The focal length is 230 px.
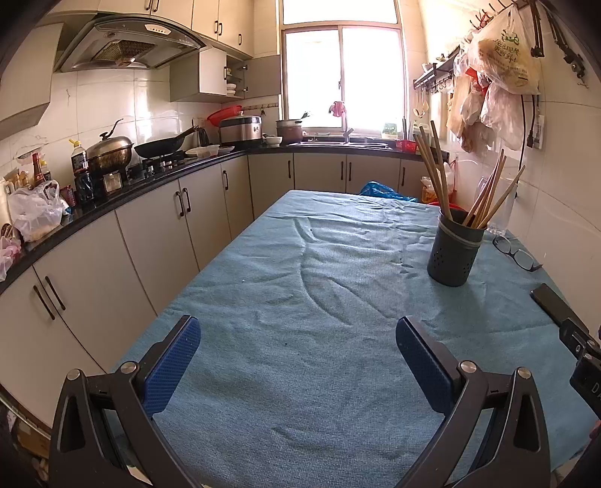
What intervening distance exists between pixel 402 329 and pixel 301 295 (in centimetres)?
20.2

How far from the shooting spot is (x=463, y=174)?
3.304 feet

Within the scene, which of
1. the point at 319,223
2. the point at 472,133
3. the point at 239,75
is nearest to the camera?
the point at 319,223

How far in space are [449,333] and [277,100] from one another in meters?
2.198

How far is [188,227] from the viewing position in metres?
1.094

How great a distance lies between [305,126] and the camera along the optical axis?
76.83 inches

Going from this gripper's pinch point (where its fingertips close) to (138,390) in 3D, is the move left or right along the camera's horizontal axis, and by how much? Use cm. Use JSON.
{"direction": "left", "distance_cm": 5.5}

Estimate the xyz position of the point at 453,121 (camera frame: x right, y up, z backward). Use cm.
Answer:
(82.5, 69.1, -88.9)

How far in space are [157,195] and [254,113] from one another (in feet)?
4.901

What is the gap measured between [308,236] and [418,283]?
218mm

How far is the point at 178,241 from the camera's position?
3.382 ft

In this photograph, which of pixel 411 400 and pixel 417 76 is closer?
pixel 411 400

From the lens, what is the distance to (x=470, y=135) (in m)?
0.810

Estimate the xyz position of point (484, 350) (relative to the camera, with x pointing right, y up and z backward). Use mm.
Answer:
(220, -119, -188)

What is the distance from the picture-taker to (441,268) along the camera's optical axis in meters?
0.297

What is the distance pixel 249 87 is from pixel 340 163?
1251 millimetres

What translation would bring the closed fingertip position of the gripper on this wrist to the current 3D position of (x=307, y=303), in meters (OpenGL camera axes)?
(0.010, -0.031, -0.152)

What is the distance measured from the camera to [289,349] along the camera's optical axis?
221mm

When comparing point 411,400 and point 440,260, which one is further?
point 440,260

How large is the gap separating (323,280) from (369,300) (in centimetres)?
7.1

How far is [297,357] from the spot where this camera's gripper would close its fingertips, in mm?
108

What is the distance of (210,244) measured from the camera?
4.314 ft

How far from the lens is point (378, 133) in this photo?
1802mm

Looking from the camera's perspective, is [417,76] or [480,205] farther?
[417,76]

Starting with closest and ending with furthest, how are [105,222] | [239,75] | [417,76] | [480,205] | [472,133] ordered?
[480,205], [105,222], [472,133], [417,76], [239,75]

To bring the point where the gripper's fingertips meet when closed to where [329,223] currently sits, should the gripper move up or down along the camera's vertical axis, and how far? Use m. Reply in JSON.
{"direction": "up", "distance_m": 0.093}

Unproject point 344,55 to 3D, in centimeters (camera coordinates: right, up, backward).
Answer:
(41.4, 177.1, -151.0)
